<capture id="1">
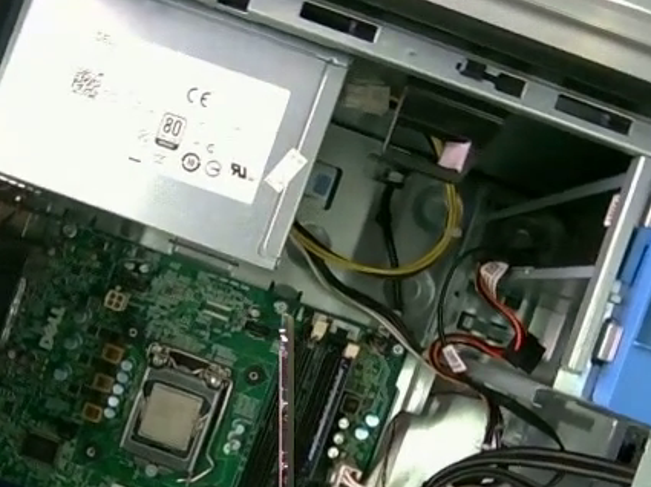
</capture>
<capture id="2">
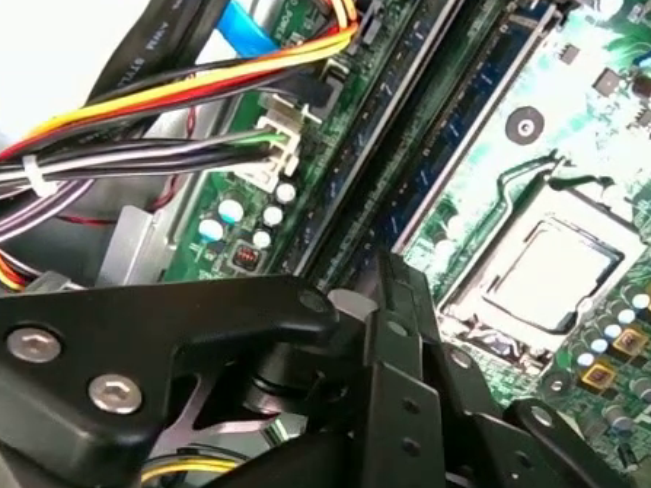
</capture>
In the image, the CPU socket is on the right.
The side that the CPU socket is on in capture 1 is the left.
